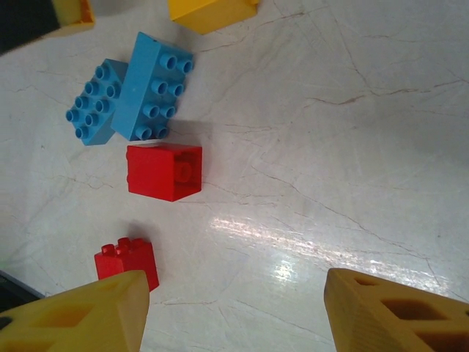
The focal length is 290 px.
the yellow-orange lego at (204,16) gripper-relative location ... left by 17 millimetres, up by 82 millimetres, forward by 111 millimetres
